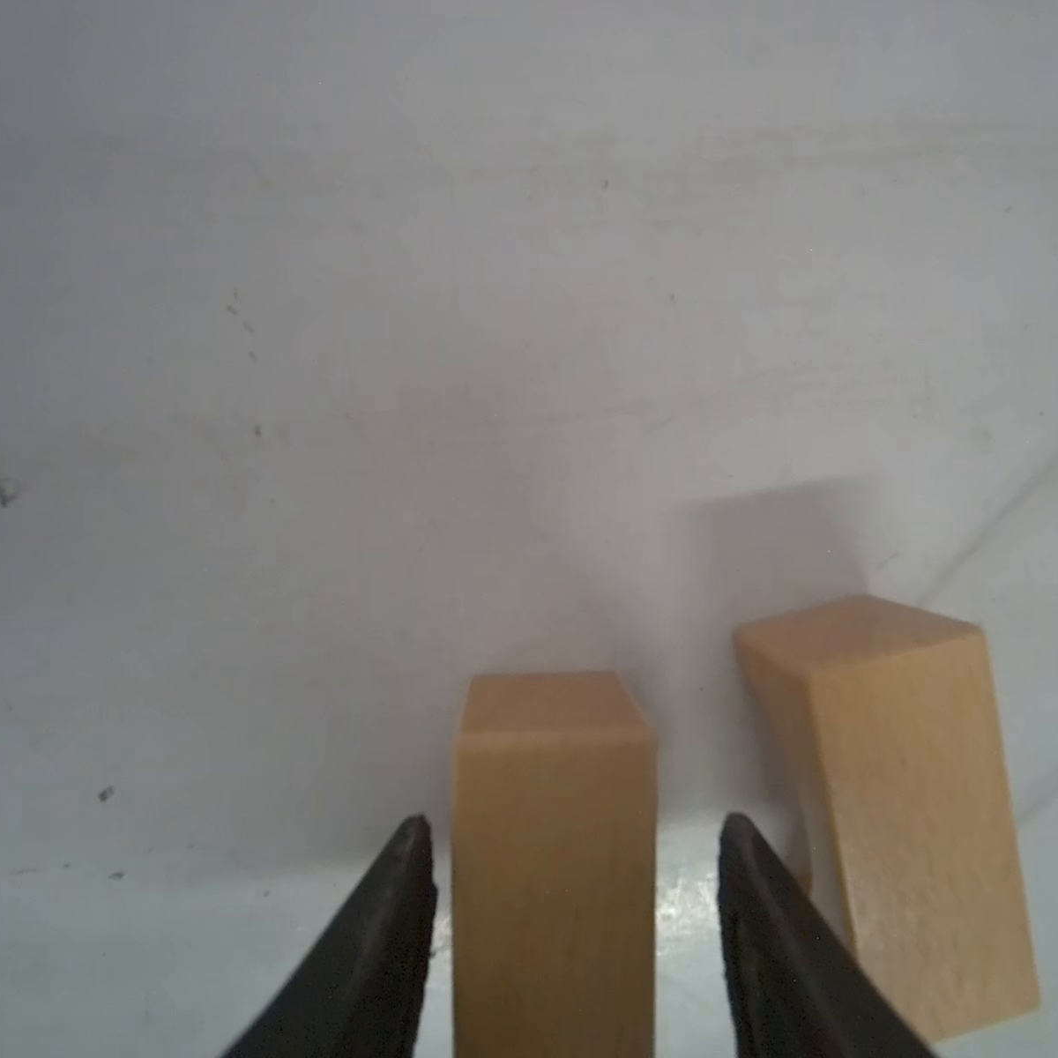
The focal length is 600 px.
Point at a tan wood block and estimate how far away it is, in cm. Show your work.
Pixel: (553, 870)
Edges: (451, 865), (655, 865)
Apparent size = 655 - 451 = 204 px
Physical size ≈ 2.9 cm
Distance from the camera = focal length · physical size / apparent size = 600 · 2.9 / 204 = 8.5 cm
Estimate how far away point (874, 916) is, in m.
0.090
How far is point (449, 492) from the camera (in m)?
0.110
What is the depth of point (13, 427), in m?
0.103
